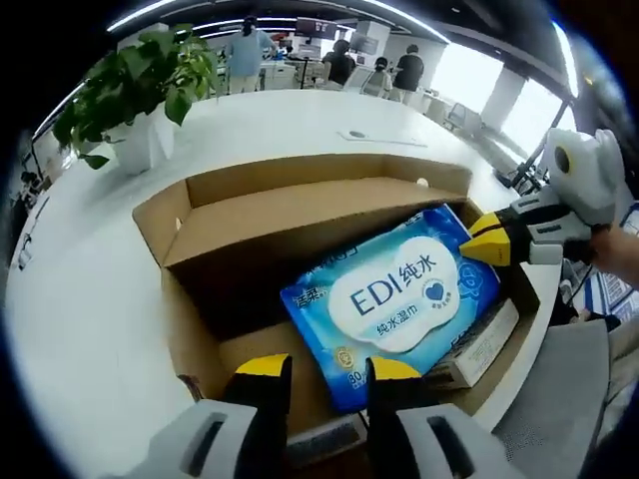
**Question:** Depth reading at the point at (265, 402) (mm)? Use a full sentence.
**Answer:** The point at (265, 402) lies at roughly 63 mm from the camera.

**Question:** Which is nearest the camera out of the point at (296, 152) and the point at (275, 196)? Use a full sentence.
**Answer:** Between the point at (296, 152) and the point at (275, 196), the one that comes first in depth is the point at (275, 196).

**Question:** Which object has the greater depth, the point at (357, 119) or the point at (430, 222)? Use a full sentence.
**Answer:** As for the point at (357, 119) and the point at (430, 222), the farther away is the point at (357, 119).

**Question:** Checking: how far is the point at (398, 350) from my camera right now (mm)? Use a full sentence.
**Answer:** The estimated depth of the point at (398, 350) from the camera is 128 mm.

**Question:** What distance separates the point at (291, 340) from the camera (mm)? Use a full sentence.
**Answer:** The point at (291, 340) sits 167 mm from the camera.

**Question:** What is the direct line distance between the point at (398, 350) and the point at (357, 119) (mm)? Use a full sentence.
**Answer:** The actual distance between the point at (398, 350) and the point at (357, 119) is close to 634 mm.

**Question:** What's the as-the-crow-flies distance from the point at (275, 196) to the point at (430, 222) (mm)? Use a full sentence.
**Answer:** The estimated distance from the point at (430, 222) to the point at (275, 196) is 161 mm.

